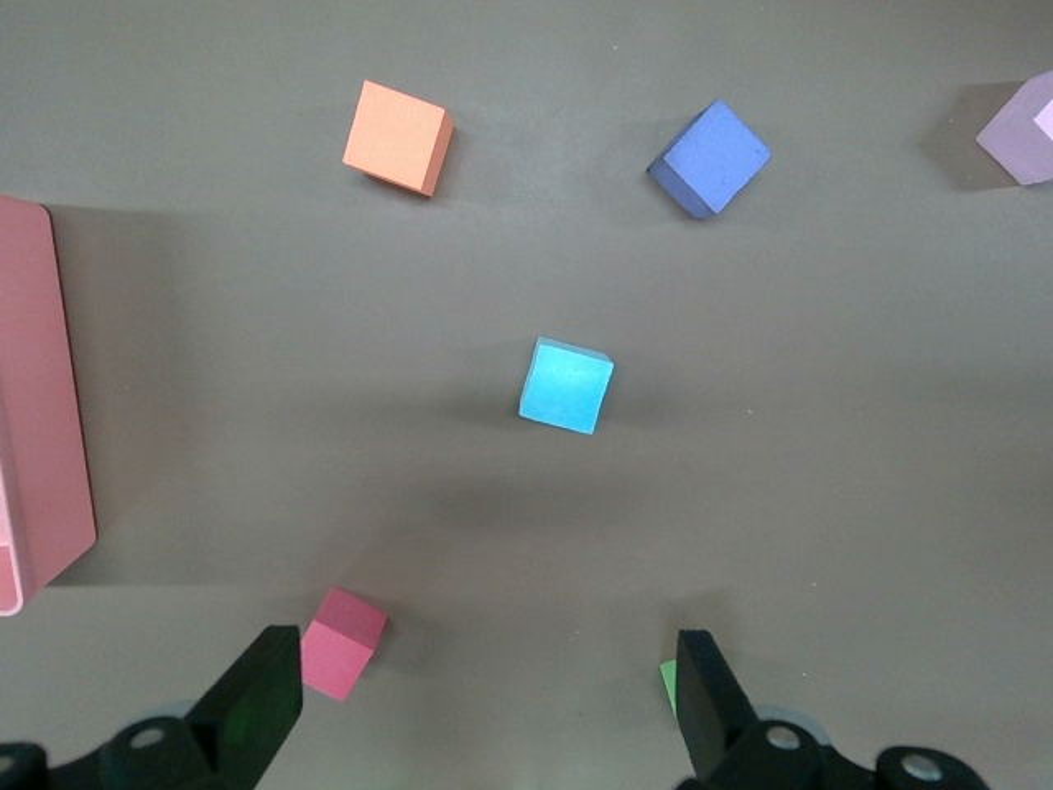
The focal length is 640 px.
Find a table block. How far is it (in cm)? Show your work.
Pixel: (341, 637)
Endpoints: (308, 627), (368, 661)
Size in the image = √((368 - 308)² + (661 - 627)²) = 69 px
Real size ≈ 6.0 cm
Distance from the camera = focal length × real size / size in the image = 640 × 6.0 / 69 = 55.7 cm
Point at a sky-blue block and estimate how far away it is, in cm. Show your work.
Pixel: (568, 377)
Endpoints: (555, 424), (577, 347)
Size in the image = √((577 - 555)² + (424 - 347)²) = 80 px
Real size ≈ 6.4 cm
Distance from the camera = focal length × real size / size in the image = 640 × 6.4 / 80 = 51.2 cm
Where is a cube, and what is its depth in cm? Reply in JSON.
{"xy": [1017, 135], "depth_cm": 49.1}
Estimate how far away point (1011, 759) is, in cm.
65.2
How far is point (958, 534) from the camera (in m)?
0.598
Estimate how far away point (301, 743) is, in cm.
63.2
